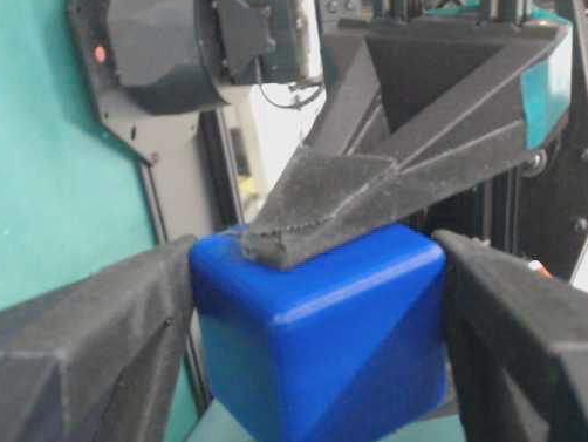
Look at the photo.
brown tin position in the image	not visible
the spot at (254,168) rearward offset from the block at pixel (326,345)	807mm
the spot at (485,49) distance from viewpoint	186mm
